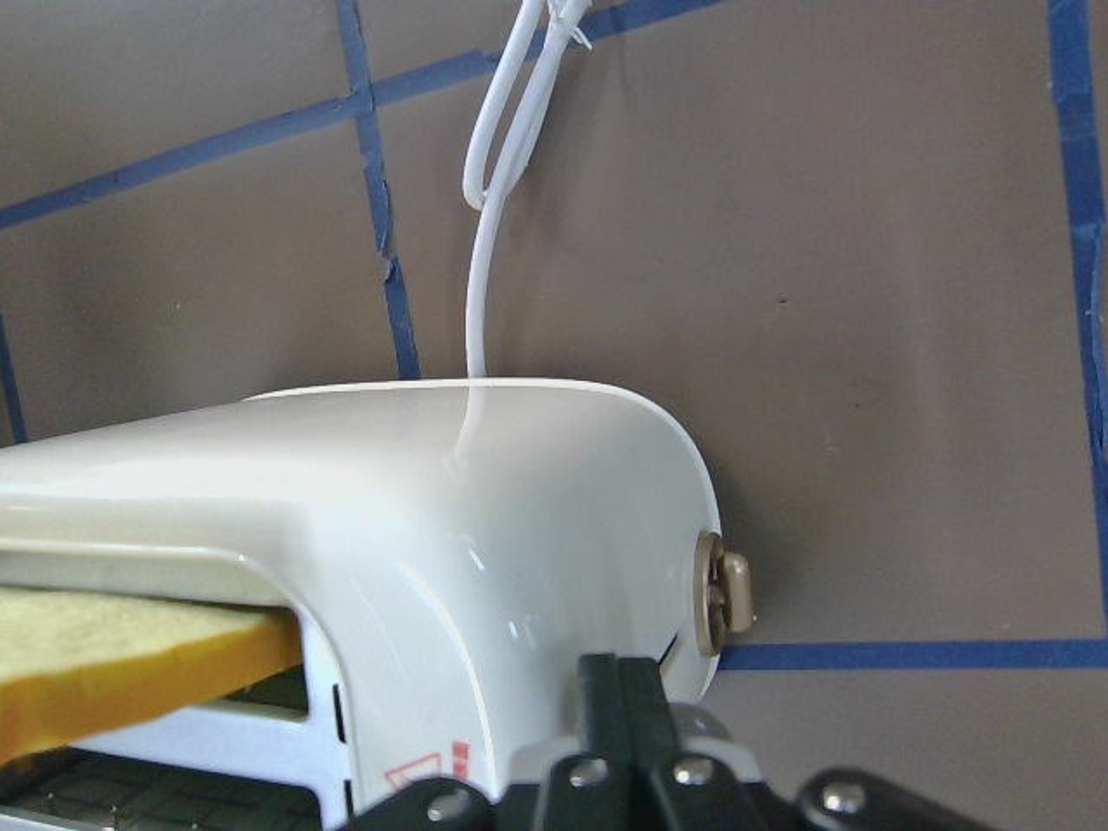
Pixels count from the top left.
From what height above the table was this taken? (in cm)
Around 29.1 centimetres
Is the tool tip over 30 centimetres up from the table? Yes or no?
No
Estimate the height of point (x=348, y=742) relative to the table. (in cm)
Around 16.5 centimetres
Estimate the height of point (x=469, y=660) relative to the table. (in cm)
Around 16.3 centimetres
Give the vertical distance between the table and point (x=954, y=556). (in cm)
Around 0.0 centimetres
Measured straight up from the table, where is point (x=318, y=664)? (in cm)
Around 16.1 centimetres
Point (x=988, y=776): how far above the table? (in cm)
Around 0.0 centimetres
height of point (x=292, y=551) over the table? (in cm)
Around 16.5 centimetres
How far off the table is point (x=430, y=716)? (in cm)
Around 16.5 centimetres
